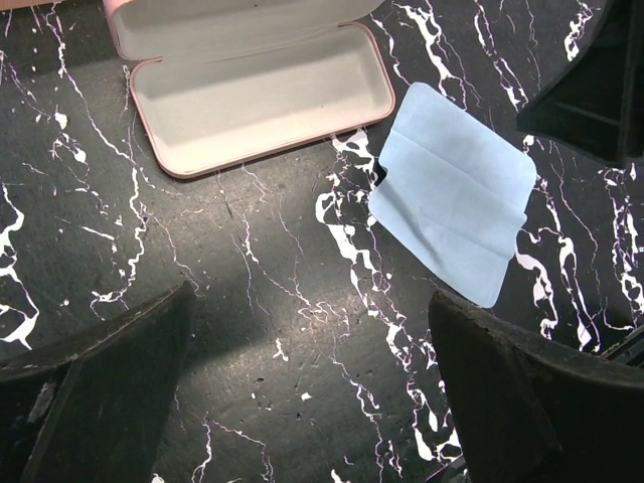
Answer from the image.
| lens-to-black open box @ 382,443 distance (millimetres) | No black open box visible. |
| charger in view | No. |
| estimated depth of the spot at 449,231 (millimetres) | 298 |
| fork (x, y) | Fork not visible. |
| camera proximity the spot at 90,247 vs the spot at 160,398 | spot at 160,398 |
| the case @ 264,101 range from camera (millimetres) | 254 |
